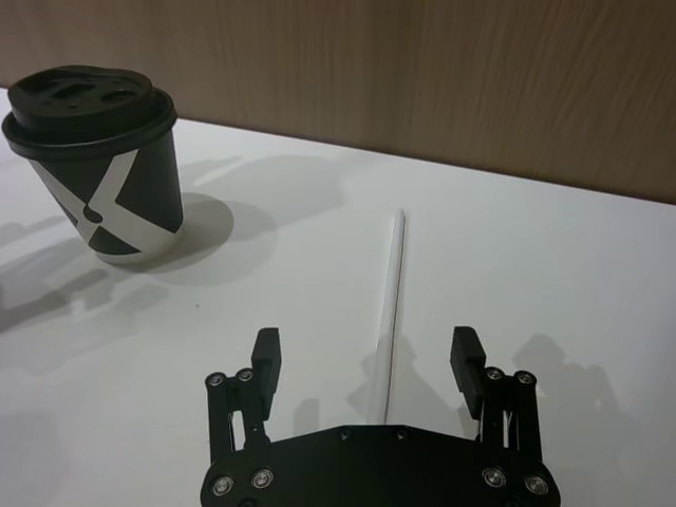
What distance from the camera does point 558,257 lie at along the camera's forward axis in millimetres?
305

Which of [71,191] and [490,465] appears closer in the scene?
[490,465]

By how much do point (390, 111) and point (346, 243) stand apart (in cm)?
14.1

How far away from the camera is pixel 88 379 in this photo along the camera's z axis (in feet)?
0.715

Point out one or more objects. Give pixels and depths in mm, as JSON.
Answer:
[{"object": "cup", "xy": [104, 169], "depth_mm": 223}, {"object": "straw", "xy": [393, 286], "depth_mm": 275}]

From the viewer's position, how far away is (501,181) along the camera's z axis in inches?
14.57

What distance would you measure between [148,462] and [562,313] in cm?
25.2

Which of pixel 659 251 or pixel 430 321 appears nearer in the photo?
pixel 430 321

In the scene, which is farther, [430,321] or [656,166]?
[656,166]

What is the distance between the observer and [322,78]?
37.0 cm

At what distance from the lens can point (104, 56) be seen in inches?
16.94

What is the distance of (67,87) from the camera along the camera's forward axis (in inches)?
9.19

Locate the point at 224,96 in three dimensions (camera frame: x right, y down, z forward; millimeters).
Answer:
(-116, -158, 415)

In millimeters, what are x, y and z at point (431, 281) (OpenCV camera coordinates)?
(62, 19, 283)

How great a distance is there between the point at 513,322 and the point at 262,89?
12.00 inches

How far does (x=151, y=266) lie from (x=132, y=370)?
3.16 inches

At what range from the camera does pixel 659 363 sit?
241 mm

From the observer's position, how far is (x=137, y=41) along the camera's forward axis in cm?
40.6
